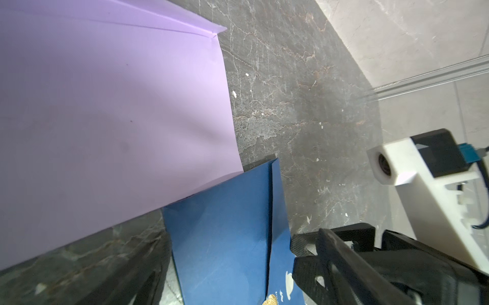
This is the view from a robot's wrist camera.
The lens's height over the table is 0.106 metres.
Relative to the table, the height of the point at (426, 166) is 0.103 metres.
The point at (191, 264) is 0.000 metres above the table.
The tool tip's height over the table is 0.030 metres.
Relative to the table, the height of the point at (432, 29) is 0.138 metres.
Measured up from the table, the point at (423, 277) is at 0.096 metres.
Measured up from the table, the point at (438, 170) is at 0.107 metres.
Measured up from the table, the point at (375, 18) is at 0.056 metres.
